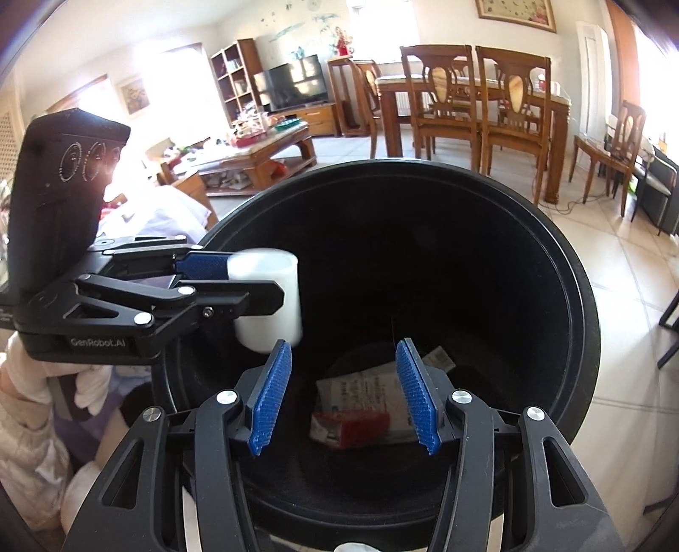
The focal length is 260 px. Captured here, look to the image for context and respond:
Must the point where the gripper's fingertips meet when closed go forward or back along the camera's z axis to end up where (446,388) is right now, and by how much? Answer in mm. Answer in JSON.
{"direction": "back", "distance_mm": 48}

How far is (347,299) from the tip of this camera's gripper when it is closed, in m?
0.146

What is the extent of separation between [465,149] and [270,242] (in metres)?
2.516

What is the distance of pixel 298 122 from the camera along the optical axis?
6.573ft

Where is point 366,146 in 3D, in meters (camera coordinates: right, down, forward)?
(0.271, -1.442, 2.469)

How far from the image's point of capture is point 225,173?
2.196 metres

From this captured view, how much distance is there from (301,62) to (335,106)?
0.837m

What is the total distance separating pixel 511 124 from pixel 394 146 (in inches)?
35.83

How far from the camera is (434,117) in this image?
1335mm

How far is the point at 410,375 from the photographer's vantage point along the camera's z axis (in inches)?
3.75

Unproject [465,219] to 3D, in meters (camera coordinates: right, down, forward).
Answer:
(0.101, -0.052, 0.190)

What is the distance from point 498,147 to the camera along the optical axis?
2.030 m

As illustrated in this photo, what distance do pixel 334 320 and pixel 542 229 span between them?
21.5cm

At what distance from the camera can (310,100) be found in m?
2.865

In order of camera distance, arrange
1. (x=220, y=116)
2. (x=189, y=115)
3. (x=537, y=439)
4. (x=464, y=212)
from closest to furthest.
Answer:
1. (x=537, y=439)
2. (x=464, y=212)
3. (x=189, y=115)
4. (x=220, y=116)

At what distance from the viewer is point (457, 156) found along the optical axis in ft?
6.340

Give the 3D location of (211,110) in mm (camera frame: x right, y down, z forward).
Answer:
(-2148, -2906, 3282)

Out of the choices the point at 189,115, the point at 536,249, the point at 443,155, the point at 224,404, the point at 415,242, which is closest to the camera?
the point at 224,404

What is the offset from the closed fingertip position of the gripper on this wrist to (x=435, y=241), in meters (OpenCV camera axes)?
(0.082, -0.074, 0.088)

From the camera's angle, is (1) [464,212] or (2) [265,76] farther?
(2) [265,76]

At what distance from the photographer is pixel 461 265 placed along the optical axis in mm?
207

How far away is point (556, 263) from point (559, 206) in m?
1.855

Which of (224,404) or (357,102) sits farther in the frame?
(357,102)

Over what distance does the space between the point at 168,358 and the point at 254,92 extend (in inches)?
170.09

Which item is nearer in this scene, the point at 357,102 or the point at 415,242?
the point at 415,242

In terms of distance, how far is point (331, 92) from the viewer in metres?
2.667

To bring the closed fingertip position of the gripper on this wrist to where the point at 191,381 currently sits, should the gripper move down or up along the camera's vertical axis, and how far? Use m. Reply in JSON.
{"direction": "down", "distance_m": 0.022}
